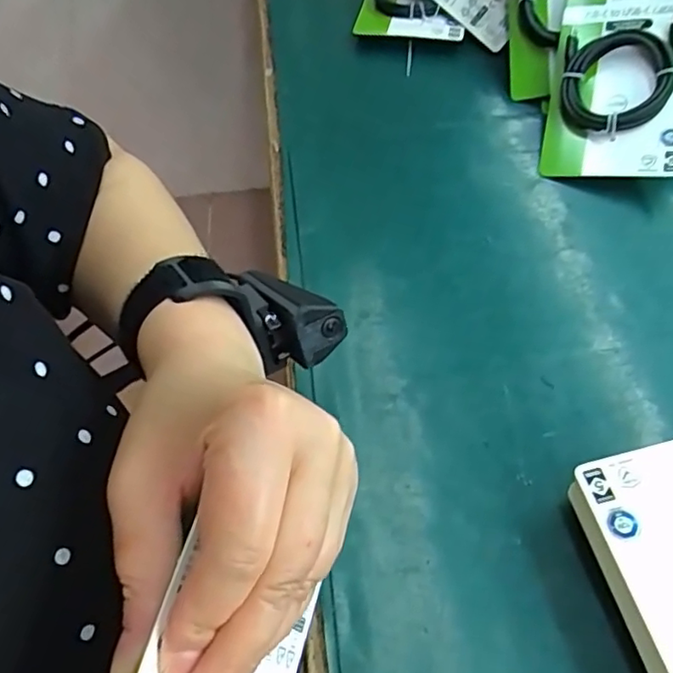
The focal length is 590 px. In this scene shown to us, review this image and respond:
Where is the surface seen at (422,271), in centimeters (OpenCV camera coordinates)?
(6.2, -4.6, 42.7)

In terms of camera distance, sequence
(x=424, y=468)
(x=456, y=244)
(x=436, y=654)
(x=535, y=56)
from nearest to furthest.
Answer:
(x=436, y=654) → (x=424, y=468) → (x=456, y=244) → (x=535, y=56)

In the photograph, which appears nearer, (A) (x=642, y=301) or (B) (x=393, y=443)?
(B) (x=393, y=443)

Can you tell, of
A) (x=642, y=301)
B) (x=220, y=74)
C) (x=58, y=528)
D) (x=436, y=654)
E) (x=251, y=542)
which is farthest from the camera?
(x=220, y=74)

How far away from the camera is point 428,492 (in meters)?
0.317

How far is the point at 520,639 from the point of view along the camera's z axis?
0.272 metres

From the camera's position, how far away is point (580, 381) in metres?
0.349

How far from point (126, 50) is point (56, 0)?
183 millimetres

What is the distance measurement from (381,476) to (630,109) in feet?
1.139

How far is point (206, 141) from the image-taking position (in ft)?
4.507

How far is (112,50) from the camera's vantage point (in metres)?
1.351

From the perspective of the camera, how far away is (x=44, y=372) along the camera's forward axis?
22.5 cm

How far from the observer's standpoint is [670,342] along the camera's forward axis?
362 millimetres

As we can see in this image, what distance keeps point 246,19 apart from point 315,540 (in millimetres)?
1073

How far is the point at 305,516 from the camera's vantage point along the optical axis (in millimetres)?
172

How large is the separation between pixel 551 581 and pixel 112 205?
300 millimetres

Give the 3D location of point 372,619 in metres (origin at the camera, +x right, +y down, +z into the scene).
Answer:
(0.018, 0.139, 0.284)

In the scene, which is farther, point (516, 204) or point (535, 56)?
point (535, 56)

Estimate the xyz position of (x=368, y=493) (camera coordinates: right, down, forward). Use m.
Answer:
(0.017, 0.085, 0.315)

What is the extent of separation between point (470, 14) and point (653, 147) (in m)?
0.243

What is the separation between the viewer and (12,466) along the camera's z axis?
0.197 metres

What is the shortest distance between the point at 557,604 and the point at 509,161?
326 millimetres
